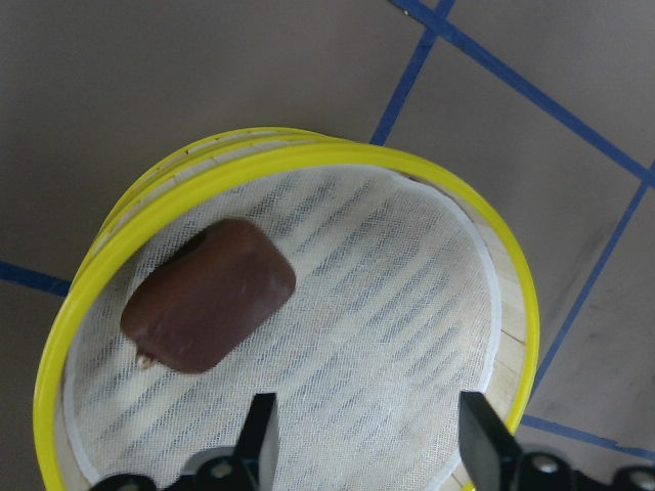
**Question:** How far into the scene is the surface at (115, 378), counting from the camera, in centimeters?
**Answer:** About 20.7 cm.

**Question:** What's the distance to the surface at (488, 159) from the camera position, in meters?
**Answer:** About 0.341 m.

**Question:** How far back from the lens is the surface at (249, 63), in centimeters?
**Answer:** About 26.9 cm.

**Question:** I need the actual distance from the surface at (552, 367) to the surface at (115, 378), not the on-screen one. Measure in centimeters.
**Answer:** About 36.6 cm.

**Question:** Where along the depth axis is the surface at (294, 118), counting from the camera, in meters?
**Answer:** About 0.286 m.

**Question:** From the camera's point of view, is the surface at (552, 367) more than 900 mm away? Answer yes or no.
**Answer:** No.

